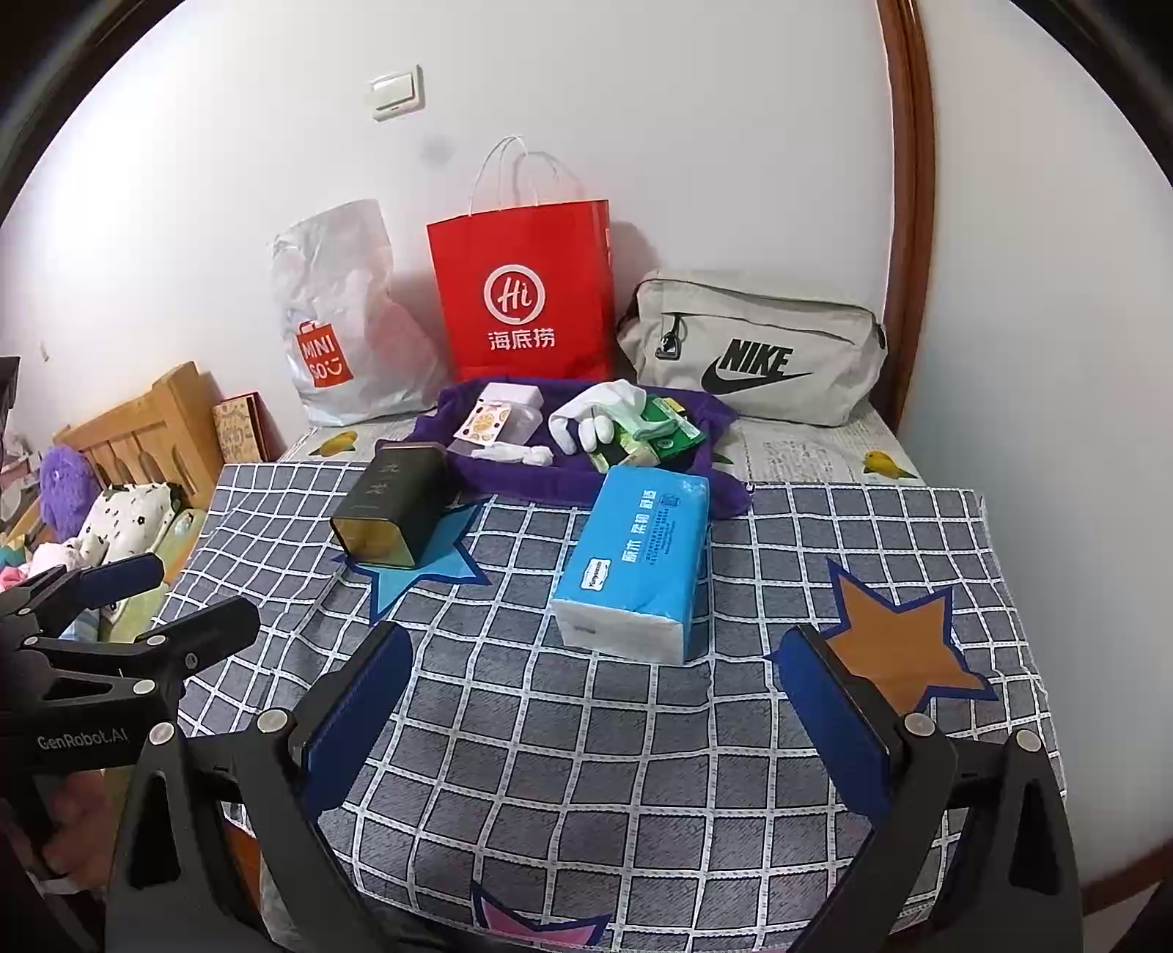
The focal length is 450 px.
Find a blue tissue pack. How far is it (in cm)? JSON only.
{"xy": [624, 590], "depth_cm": 28.4}
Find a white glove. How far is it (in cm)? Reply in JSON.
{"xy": [600, 405], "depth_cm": 45.9}
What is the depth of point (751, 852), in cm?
18.6
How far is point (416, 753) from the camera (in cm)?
25.2
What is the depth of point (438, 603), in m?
0.352
